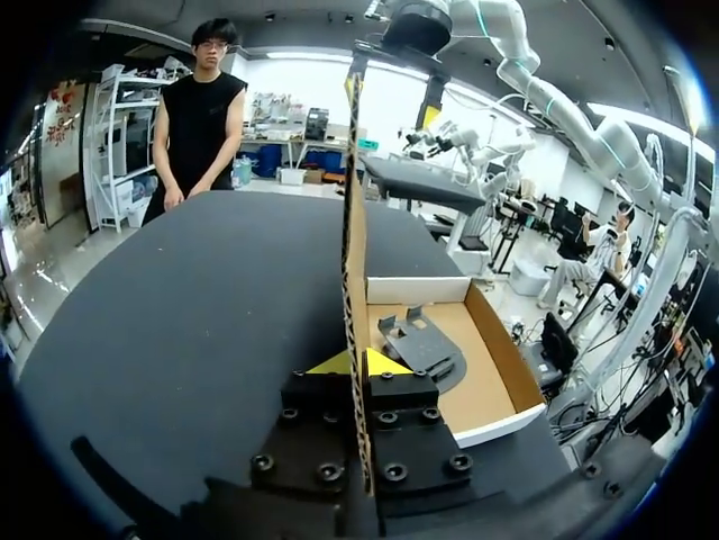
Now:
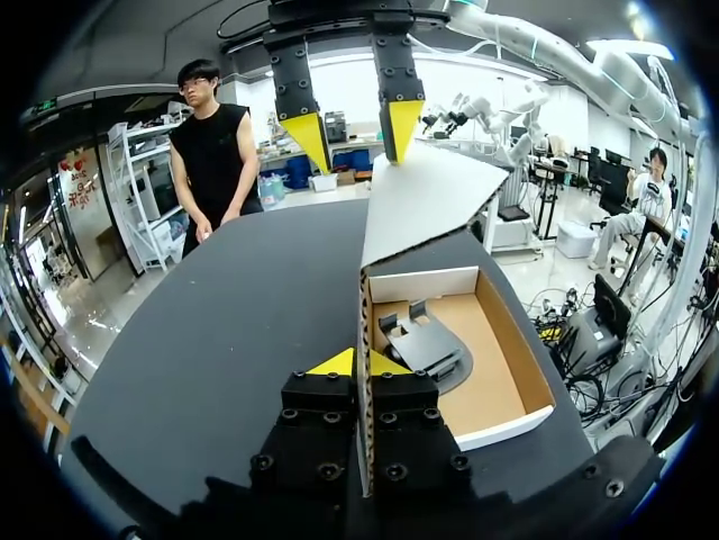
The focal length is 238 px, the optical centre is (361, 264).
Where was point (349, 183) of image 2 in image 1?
[316, 183]
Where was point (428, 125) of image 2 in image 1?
[410, 143]
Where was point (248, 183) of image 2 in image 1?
[226, 160]
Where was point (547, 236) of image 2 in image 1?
[501, 271]
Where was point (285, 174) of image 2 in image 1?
[256, 160]
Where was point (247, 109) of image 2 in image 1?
[245, 85]
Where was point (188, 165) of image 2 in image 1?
[171, 127]
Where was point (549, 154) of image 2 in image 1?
[518, 195]
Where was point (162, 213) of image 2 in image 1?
[129, 170]
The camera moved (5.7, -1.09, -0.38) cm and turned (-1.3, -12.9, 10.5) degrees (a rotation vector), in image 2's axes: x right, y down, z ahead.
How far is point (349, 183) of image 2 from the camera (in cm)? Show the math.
Match in image 1: (316, 183)
Lens distortion: small
Without the rotation = (316, 183) rotated by (1.3, 12.9, -10.5) degrees = (355, 184)
Disparity in x = 355 - 349 = 6 px, too small to triangulate
Depth by eye: about 406.3 cm
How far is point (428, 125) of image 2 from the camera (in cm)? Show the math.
Match in image 1: (410, 143)
Lens distortion: too large to triangulate
Depth by eye: about 176.6 cm
